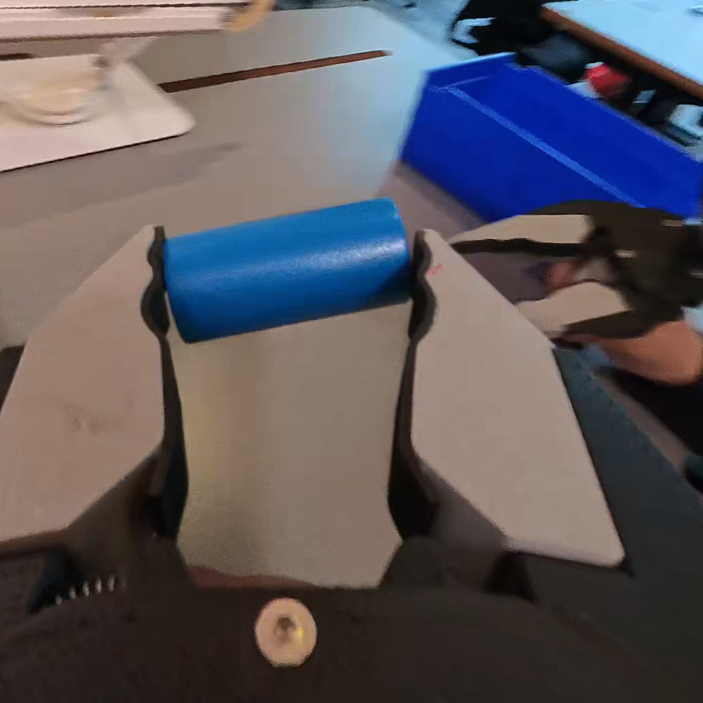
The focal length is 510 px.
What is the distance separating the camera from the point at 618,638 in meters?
0.062

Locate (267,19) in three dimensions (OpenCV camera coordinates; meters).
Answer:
(-0.134, -0.519, 0.716)

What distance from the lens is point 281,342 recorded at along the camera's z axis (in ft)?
1.186

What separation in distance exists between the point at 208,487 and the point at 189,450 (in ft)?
0.077

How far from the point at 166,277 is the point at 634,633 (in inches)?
4.14

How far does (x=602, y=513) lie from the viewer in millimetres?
73

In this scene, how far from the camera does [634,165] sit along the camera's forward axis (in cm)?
61.5

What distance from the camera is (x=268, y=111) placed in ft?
1.800

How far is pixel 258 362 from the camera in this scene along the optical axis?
0.344 m

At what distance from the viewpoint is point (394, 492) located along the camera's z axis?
83 mm

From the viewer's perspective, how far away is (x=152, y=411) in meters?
0.077

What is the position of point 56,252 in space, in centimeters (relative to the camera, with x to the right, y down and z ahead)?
(-21.3, -7.1, 33.3)

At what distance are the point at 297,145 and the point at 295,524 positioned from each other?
393 mm

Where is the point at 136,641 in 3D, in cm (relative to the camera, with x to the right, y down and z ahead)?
(-2.1, 2.7, 5.1)

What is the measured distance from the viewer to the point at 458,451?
0.255 ft
